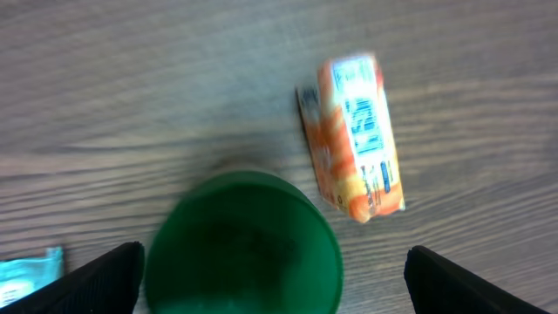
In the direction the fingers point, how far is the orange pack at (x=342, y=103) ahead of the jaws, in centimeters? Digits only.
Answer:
5.3
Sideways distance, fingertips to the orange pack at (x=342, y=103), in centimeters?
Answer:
2.9 right
